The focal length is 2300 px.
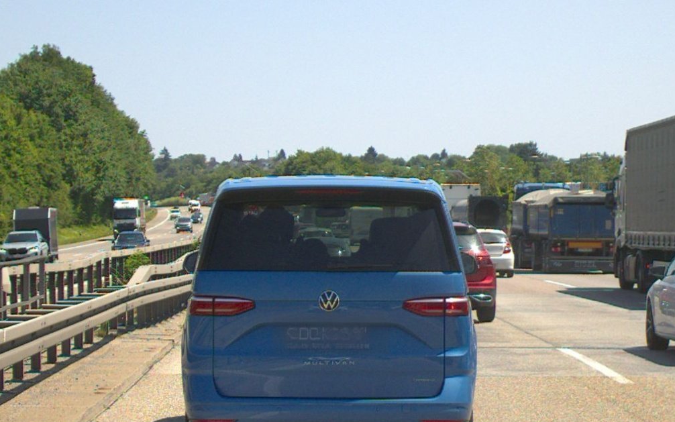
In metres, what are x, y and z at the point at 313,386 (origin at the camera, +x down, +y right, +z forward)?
(1.06, -0.15, 13.93)

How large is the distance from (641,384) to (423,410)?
29.1 ft

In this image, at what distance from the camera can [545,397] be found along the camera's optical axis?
2052 centimetres

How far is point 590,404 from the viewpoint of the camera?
65.4ft

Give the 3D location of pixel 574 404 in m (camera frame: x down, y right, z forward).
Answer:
(1.67, 2.06, 19.94)

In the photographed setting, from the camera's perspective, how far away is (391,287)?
1394 cm

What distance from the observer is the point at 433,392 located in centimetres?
1395

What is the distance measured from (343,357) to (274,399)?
19.3 inches

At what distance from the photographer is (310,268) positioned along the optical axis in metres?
14.1

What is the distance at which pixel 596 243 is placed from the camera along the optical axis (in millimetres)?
76848

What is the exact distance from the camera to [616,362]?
25.6 m

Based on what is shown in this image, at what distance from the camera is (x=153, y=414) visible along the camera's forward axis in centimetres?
1862

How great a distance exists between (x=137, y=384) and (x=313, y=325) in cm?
704

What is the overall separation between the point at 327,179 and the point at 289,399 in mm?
1414

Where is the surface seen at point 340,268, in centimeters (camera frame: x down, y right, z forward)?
(35, 2, 1402)

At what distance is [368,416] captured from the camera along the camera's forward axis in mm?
13853
